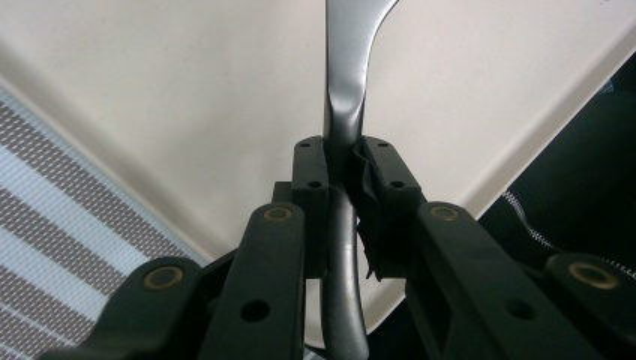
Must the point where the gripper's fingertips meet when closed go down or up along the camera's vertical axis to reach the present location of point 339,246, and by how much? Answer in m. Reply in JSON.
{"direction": "down", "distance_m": 0.019}

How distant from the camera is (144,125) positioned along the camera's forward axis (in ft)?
0.415

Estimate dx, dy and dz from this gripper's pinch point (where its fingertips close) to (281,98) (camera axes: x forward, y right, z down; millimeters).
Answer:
(34, -26, -38)

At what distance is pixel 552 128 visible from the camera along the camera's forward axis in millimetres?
210

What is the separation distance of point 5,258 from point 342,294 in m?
0.127

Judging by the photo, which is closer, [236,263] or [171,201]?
[236,263]

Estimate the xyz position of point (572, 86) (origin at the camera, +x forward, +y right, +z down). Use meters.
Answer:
(0.220, 0.173, -0.064)

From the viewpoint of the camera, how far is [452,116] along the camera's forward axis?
18.5 centimetres

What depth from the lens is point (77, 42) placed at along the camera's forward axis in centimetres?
11.3

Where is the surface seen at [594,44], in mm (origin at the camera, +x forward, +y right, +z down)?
(221, 189, -93)

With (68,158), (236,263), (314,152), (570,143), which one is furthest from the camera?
(570,143)

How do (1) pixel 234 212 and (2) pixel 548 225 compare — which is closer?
(1) pixel 234 212

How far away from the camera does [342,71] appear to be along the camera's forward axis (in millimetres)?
93

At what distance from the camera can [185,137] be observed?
0.437 feet

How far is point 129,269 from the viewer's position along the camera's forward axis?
13.9 centimetres

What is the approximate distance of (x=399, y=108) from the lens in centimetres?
17.0

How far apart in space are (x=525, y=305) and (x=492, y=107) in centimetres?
17.4

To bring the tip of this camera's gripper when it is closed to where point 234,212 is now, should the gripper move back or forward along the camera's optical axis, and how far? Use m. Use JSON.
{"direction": "forward", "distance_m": 0.036}

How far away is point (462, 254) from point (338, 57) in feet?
0.199

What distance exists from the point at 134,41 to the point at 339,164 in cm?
9.0

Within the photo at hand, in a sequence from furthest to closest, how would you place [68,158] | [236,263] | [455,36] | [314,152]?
[455,36] → [68,158] → [314,152] → [236,263]

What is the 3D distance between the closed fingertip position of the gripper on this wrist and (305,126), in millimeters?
51

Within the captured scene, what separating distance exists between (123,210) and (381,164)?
0.354 feet

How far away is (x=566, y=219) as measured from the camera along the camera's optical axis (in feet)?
0.795

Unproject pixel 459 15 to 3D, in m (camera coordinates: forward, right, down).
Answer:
(0.173, 0.076, -0.088)

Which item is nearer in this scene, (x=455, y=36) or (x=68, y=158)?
(x=68, y=158)

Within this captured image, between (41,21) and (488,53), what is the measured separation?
0.207m
